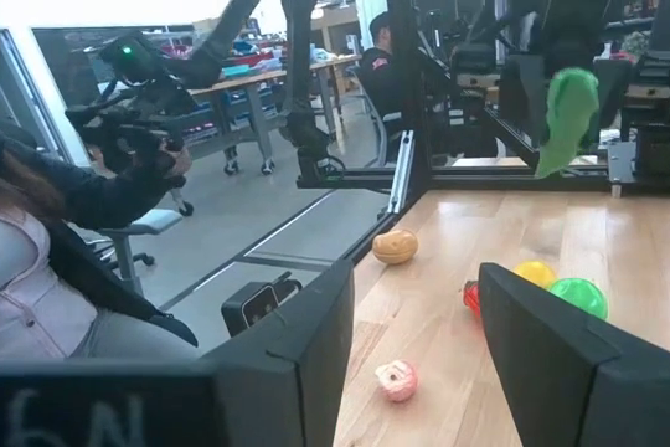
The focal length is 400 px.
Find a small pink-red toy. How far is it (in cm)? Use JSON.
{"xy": [396, 374], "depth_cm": 30.0}
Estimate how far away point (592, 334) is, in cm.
6.8
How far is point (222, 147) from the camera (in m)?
4.459
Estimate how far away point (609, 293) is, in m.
0.383
